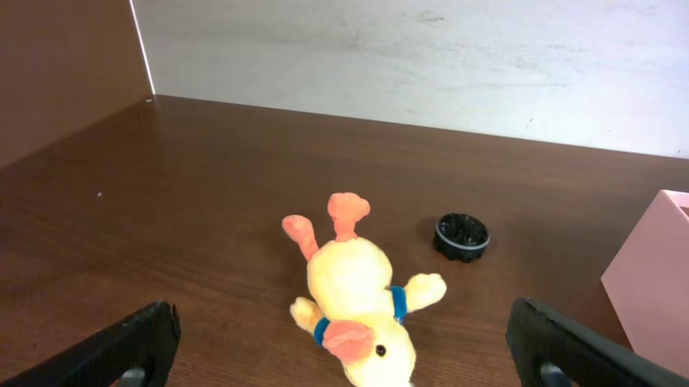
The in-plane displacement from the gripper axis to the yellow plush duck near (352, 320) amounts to 0.2 inches right and 4.0 inches down.
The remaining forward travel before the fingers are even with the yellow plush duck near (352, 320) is 3.8 inches.
